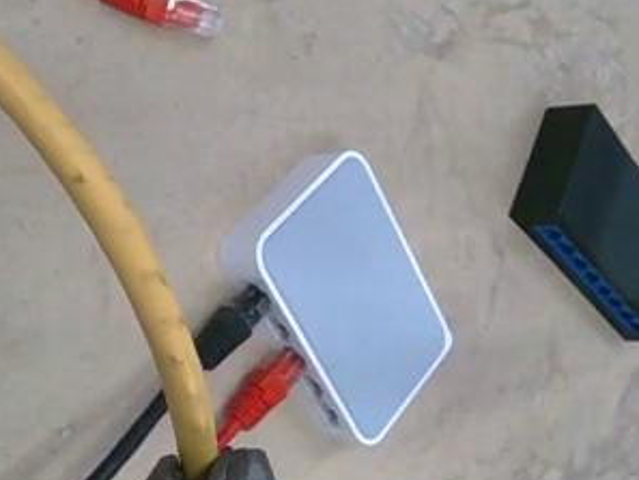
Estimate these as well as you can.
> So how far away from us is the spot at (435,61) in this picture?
Close to 17.0 inches.
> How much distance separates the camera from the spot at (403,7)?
Estimated at 16.4 inches.
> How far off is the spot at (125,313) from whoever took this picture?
That's 12.4 inches.
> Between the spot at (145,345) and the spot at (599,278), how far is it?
That's roughly 10.7 inches.
